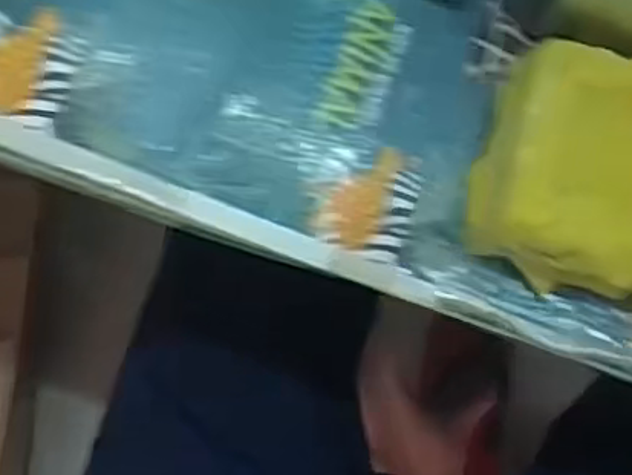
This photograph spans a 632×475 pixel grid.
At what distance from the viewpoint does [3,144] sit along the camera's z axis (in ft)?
1.198

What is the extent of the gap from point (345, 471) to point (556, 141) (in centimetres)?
31.7

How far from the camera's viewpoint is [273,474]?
56.1cm

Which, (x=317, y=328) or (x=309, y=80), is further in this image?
(x=317, y=328)

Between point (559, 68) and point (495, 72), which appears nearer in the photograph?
point (559, 68)

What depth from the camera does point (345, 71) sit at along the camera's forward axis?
0.372 m

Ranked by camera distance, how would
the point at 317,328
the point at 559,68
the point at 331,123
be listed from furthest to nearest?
the point at 317,328 → the point at 331,123 → the point at 559,68

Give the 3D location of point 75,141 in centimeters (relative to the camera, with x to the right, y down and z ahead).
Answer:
(-9.0, -3.6, 36.7)

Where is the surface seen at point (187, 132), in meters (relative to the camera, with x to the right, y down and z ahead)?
(-0.049, -0.041, 0.370)

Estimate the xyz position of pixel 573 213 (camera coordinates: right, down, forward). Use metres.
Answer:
(0.094, -0.009, 0.330)

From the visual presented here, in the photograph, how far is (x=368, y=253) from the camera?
0.368m

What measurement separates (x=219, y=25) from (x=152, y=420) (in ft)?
0.919

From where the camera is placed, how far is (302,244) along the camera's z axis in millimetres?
369

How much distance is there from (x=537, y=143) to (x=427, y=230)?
6.0 centimetres

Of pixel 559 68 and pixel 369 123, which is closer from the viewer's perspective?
pixel 559 68

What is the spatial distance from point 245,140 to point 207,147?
0.015m

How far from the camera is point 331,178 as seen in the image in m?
0.370

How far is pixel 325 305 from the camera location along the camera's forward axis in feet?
1.977

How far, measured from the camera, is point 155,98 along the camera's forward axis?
371mm

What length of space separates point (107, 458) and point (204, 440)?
0.182ft

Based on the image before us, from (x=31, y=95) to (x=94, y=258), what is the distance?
0.745 meters

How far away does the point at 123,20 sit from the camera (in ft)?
1.221

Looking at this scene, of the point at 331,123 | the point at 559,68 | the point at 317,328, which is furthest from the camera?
the point at 317,328
